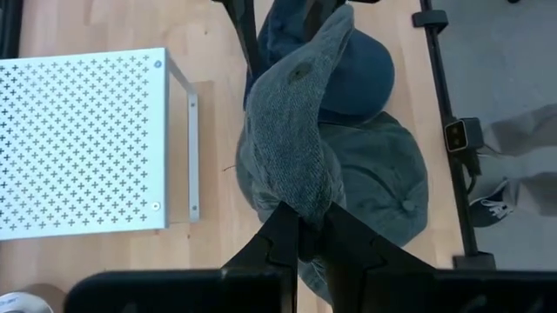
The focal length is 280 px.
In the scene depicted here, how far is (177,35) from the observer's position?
0.500 m

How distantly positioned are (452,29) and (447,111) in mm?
1262

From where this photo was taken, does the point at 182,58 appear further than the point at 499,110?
No

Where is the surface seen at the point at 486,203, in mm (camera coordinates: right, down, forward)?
(880, 191, 1195)

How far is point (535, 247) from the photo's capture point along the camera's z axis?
118.0 centimetres

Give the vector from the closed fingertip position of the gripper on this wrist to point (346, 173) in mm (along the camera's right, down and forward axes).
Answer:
(79, 0, 271)

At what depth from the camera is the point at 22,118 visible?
1.088 feet

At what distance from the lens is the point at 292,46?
0.363m

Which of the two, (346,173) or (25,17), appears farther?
(25,17)

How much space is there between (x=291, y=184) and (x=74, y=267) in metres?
0.491

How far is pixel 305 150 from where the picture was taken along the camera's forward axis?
98 millimetres

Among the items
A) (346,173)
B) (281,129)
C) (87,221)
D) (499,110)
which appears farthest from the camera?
(499,110)

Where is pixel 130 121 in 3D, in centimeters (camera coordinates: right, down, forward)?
(-17.6, -4.5, 33.0)

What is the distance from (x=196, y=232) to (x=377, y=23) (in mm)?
471

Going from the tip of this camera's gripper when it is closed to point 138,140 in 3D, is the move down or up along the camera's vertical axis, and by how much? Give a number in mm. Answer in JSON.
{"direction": "up", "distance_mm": 41}

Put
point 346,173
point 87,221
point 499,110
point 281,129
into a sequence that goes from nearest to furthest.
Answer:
point 281,129 → point 87,221 → point 346,173 → point 499,110

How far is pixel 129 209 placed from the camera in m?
0.311

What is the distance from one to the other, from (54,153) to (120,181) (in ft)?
0.289

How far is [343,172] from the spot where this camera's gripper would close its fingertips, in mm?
281

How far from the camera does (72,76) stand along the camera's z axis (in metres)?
0.340

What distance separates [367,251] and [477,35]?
1.775 metres

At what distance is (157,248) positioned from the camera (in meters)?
0.435

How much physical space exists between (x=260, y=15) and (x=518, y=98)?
1441 millimetres

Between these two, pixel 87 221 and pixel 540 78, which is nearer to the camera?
pixel 87 221

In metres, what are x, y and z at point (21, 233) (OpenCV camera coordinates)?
(-0.286, 0.082, 0.308)

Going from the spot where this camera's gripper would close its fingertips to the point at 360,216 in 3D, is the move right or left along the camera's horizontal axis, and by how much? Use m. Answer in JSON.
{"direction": "right", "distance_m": 0.094}

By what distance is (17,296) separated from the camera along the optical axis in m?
0.396
